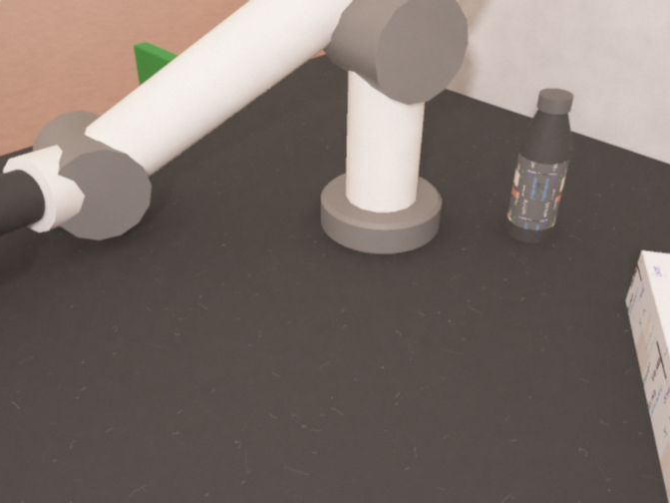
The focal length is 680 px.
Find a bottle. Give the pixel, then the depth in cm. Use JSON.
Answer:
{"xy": [541, 168], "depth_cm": 63.3}

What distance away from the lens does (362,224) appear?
64.2 centimetres

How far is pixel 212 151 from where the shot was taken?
841mm

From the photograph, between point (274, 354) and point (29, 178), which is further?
point (29, 178)

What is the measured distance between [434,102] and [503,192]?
0.864 ft

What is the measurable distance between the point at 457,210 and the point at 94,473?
44.8 cm

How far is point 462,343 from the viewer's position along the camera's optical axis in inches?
21.86

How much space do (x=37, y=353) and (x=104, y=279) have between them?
0.102m

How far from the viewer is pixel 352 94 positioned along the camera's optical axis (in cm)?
61.1

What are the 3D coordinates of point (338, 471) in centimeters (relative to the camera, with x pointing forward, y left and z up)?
(45.0, -0.2, -14.5)

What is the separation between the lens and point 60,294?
1.973 ft

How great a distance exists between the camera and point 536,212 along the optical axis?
659 millimetres

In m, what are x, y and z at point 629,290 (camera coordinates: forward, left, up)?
(0.595, -0.255, -0.034)

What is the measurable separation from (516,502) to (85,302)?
387 mm

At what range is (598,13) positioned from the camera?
813 millimetres

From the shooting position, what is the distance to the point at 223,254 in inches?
25.81

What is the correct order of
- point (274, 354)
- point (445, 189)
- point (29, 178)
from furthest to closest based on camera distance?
point (445, 189)
point (29, 178)
point (274, 354)
